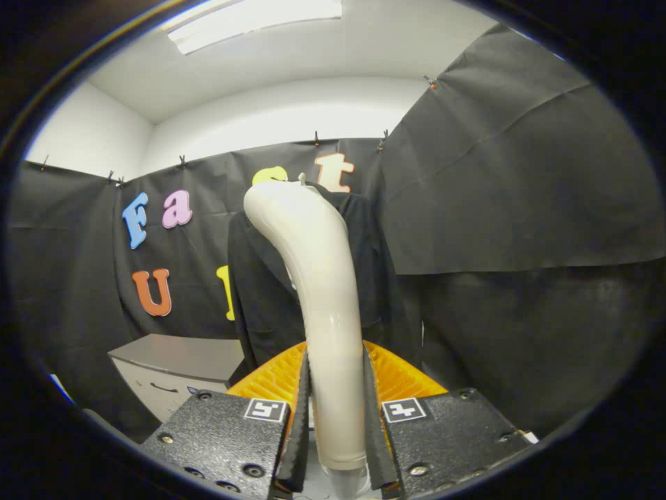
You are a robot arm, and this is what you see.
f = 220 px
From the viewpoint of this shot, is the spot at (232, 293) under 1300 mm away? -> Yes.
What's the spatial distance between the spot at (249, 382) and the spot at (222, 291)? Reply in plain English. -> The spot at (222, 291) lies at a distance from the spot at (249, 382) of about 1045 mm.
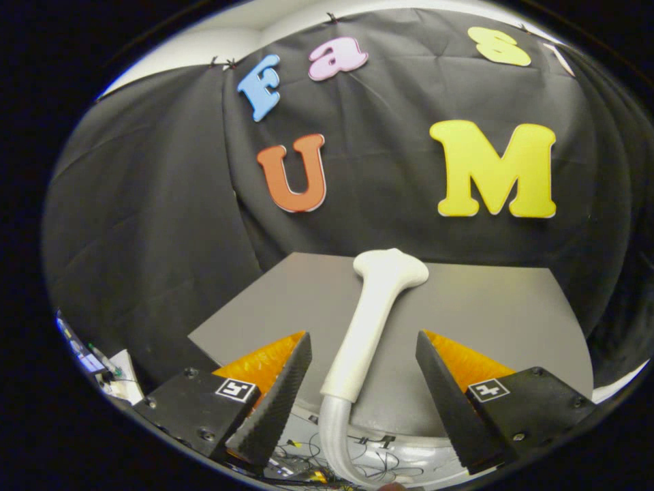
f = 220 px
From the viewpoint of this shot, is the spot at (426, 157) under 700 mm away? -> Yes.
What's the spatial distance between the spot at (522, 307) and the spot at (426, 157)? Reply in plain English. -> The spot at (426, 157) lies at a distance from the spot at (522, 307) of about 488 mm.
